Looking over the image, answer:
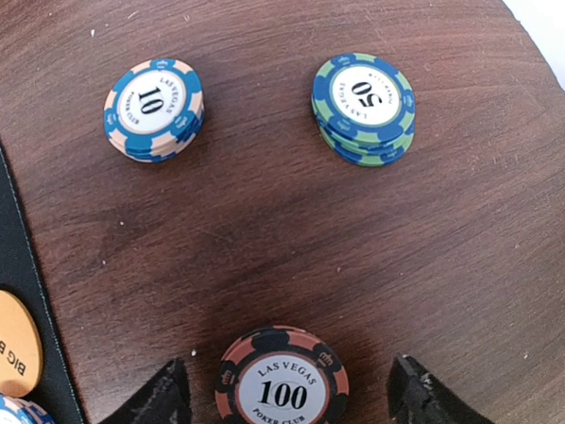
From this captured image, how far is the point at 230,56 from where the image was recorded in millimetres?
127

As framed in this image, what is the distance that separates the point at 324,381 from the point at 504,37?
0.661 feet

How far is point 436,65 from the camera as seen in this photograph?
0.428 feet

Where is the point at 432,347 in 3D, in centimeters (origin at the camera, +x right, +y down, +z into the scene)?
(5.7, 5.2, 10.7)

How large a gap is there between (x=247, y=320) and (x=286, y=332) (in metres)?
0.024

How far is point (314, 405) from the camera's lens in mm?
84

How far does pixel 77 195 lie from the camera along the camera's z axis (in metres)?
0.113

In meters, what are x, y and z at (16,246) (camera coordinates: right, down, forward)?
(-0.116, 0.016, 0.106)

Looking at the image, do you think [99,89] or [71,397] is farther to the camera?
[99,89]

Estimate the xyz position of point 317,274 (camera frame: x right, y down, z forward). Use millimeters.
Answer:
(12, 22, 111)

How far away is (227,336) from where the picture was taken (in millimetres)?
106

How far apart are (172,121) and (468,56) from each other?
146 millimetres

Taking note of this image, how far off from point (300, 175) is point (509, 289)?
0.103 meters

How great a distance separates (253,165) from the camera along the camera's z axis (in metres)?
0.118

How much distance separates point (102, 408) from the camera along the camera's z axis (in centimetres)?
9.7

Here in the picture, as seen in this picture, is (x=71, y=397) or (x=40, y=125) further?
(x=40, y=125)

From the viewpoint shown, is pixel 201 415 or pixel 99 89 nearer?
pixel 201 415

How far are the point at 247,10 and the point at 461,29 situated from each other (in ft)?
0.379

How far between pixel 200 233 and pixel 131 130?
0.046 metres

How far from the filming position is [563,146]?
4.97 inches

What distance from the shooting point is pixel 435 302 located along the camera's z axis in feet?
0.361
